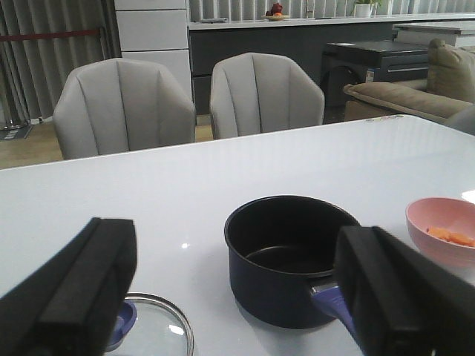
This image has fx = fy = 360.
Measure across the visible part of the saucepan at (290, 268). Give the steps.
Physical size ≈ 17.6 cm
Edge pixels: (288, 327), (293, 196)
Size in pixels = sqrt((293 - 288)^2 + (327 - 196)^2) = 131 px
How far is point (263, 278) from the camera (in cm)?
39.2
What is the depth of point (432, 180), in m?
0.759
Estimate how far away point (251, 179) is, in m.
0.780
